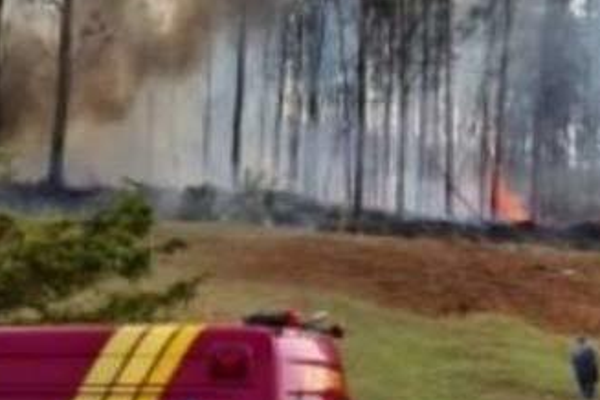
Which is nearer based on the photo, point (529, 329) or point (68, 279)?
point (68, 279)

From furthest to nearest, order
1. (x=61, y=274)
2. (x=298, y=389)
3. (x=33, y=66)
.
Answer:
(x=33, y=66) → (x=61, y=274) → (x=298, y=389)

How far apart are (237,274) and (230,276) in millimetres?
328

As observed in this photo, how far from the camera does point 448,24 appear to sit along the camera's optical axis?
72648mm

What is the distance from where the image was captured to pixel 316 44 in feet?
249

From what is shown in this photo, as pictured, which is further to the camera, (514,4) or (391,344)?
(514,4)

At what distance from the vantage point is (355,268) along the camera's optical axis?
159 feet

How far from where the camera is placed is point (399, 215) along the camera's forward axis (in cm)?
6405

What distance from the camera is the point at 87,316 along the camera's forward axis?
2269 centimetres

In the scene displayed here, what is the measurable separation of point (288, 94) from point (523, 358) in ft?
126

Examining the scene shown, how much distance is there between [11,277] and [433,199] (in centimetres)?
5774

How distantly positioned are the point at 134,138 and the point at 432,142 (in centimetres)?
1426

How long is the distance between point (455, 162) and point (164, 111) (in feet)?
44.5

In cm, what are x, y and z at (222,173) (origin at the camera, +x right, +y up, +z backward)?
(-321, 111, -7908)

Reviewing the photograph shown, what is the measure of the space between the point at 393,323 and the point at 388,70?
30637 millimetres

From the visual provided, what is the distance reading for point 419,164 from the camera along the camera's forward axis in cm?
7843

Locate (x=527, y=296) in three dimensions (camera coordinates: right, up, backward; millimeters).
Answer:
(5809, -2459, -48442)

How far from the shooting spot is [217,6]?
231ft

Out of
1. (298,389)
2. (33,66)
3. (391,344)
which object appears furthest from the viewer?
(33,66)

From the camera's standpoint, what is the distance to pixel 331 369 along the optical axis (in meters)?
12.9

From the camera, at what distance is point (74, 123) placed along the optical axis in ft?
232

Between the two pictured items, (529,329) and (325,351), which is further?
(529,329)

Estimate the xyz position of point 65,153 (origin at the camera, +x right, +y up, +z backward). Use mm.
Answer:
(-8489, 1691, -68656)
